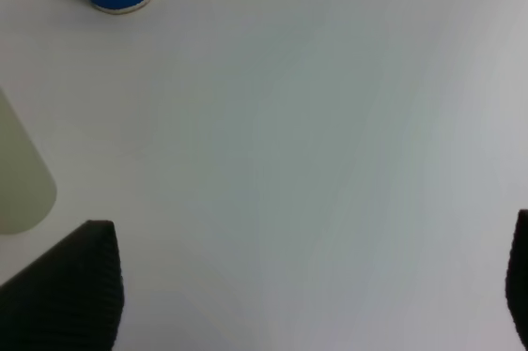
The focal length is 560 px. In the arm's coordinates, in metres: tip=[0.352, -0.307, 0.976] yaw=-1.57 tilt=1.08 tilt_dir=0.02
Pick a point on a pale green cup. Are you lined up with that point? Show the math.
Pale green cup: at (18, 174)
Going straight down, the gripper lands: below the image
Error right in the image ≈ -0.178 m
Error up in the image ≈ 0.145 m
Image right, in the arm's axes = (cos(yaw), sin(yaw)) = (cos(-1.57), sin(-1.57)) = (0.001, -1.000)
Image up, in the arm's axes = (-sin(yaw), cos(yaw)) = (1.000, 0.001)
Move = error right * image right + error up * image up = -0.178 * (0.001, -1.000) + 0.145 * (1.000, 0.001) = (0.145, 0.178) m
Target = tip + move = (0.352, -0.307) + (0.145, 0.178) = (0.497, -0.129) m
Distance to move = sqrt(0.145^2 + 0.178^2) = 0.230 m
Lined up (within 0.02 m)? 0.230 >= 0.02, so no
